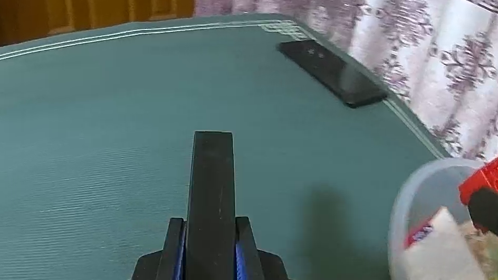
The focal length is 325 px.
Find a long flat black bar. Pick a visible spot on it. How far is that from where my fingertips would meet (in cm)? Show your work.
Where the fingertips would meet: at (205, 230), depth ≈ 13.1 cm
Long flat black bar: at (211, 215), depth ≈ 11.1 cm
Ahead = object depth - fingertip depth = 11.1 - 13.1 = -2.0 cm
Right of the fingertips ≈ 0.2 cm
Down from the fingertips ≈ -1.0 cm
Total distance = √(ahead² + right² + down²) = √((-2.0)² + 0.2² + (-1.0)²) = 2.2 cm
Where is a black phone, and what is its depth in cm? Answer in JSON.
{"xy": [332, 72], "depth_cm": 40.5}
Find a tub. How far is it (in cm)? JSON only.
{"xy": [412, 194], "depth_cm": 21.1}
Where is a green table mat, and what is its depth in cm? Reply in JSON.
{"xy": [26, 163], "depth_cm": 26.4}
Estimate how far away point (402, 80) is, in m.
0.567
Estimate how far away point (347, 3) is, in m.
0.506
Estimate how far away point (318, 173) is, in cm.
27.5
